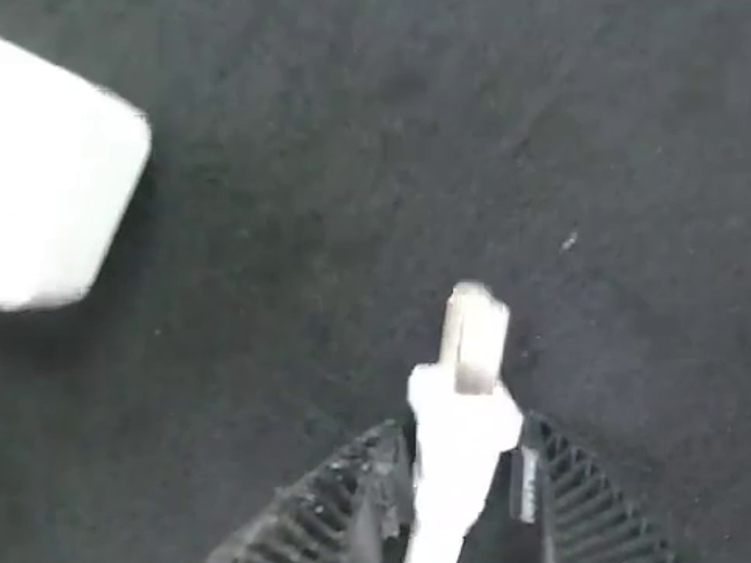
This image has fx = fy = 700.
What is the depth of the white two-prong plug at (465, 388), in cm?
11.4
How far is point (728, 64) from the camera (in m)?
0.124
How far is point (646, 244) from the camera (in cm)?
12.6
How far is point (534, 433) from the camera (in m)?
0.117
